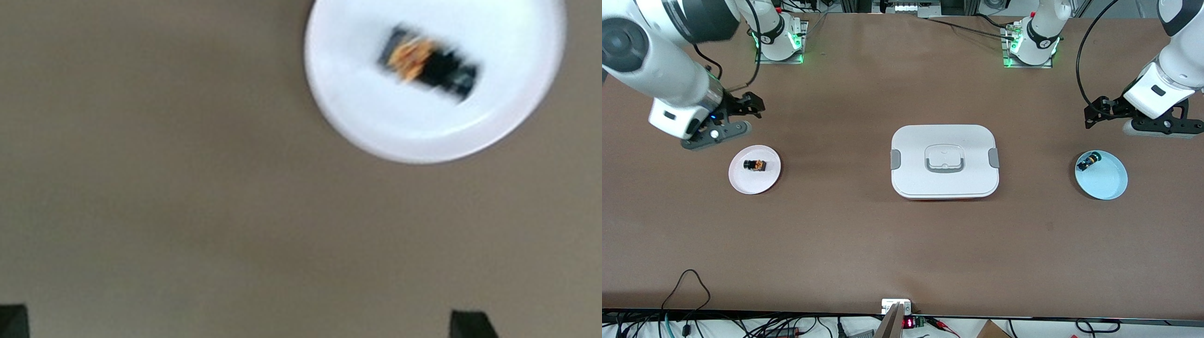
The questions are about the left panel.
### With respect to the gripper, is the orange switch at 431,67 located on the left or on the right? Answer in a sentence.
I'm going with right.

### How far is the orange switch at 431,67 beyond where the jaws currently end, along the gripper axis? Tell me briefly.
About 369mm.

